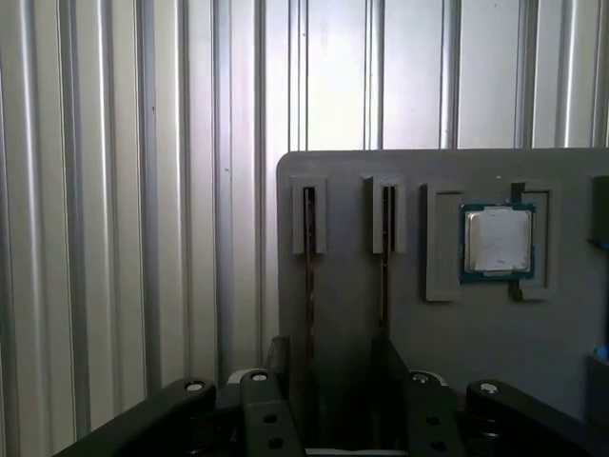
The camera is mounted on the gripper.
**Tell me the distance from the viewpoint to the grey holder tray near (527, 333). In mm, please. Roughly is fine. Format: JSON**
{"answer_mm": 193}

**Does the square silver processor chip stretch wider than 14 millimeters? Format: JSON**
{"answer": true}

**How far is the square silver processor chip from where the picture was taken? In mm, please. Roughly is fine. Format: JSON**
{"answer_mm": 178}

